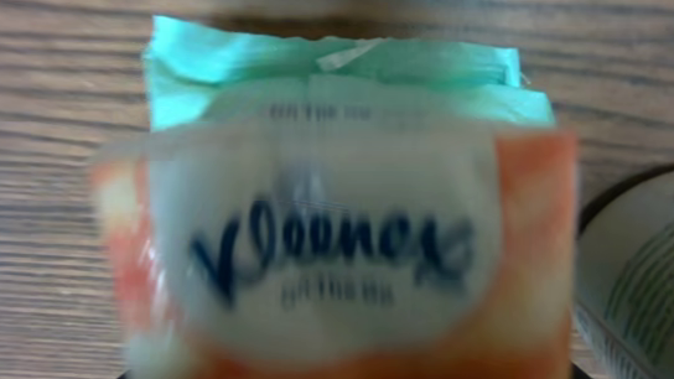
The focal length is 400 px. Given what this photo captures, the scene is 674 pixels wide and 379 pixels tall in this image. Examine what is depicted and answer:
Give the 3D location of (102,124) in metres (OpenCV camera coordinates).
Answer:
(-0.066, -0.018, 0.114)

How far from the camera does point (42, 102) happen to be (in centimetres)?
11.3

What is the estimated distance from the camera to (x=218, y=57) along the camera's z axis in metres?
0.086

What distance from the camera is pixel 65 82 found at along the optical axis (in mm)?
110

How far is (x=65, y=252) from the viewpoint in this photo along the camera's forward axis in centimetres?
13.2

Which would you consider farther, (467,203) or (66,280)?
(66,280)

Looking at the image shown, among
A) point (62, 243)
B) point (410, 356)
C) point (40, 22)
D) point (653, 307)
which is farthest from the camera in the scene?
point (62, 243)

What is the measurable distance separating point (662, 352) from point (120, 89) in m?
0.142

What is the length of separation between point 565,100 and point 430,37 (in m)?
0.040

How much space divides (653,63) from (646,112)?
0.013 m

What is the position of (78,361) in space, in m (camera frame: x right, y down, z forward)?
(-0.096, 0.064, 0.152)

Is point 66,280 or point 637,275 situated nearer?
point 637,275

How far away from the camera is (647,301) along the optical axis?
8.6 cm

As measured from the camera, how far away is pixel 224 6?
100mm

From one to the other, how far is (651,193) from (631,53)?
3.7 cm

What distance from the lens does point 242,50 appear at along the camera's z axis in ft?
0.283

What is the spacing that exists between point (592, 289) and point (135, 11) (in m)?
0.138

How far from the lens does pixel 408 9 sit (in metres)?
0.098

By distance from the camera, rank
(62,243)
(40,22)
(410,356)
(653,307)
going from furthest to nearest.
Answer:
1. (62,243)
2. (40,22)
3. (653,307)
4. (410,356)

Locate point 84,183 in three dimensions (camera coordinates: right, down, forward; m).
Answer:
(-0.075, -0.002, 0.122)

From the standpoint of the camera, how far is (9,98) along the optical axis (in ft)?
0.370

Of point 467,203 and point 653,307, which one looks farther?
point 653,307
